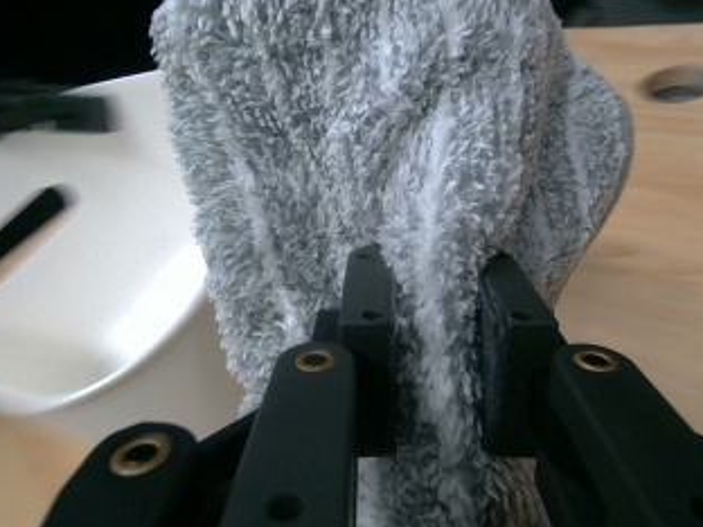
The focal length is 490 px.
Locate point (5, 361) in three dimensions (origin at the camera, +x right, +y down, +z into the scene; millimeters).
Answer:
(-223, 64, 328)

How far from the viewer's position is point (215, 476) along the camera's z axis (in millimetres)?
65

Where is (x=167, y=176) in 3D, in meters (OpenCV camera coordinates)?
(-0.136, -0.065, 0.372)

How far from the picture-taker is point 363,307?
80mm

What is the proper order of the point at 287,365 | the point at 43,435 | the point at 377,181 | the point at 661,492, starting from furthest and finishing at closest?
1. the point at 43,435
2. the point at 377,181
3. the point at 287,365
4. the point at 661,492

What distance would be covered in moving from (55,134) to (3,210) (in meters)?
0.06

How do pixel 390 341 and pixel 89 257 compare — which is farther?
pixel 89 257

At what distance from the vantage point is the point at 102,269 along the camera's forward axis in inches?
14.75

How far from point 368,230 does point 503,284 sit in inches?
1.17

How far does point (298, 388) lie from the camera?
0.07 m

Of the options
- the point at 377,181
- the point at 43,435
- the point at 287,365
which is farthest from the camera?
the point at 43,435

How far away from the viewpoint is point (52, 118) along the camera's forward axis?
31.6 cm

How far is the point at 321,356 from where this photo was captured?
0.242 feet

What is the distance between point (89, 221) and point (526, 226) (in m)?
0.35

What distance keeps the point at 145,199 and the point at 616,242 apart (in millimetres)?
328

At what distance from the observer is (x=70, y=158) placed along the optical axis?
342 mm

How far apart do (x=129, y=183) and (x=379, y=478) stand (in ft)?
1.13

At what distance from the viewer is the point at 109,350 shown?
1.208 feet

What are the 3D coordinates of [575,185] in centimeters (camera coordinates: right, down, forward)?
(4.8, -1.7, 10.1)

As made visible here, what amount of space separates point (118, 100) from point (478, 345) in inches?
12.70

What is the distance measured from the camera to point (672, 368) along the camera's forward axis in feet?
0.69

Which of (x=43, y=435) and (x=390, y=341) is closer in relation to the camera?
(x=390, y=341)

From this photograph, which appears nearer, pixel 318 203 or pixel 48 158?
pixel 318 203
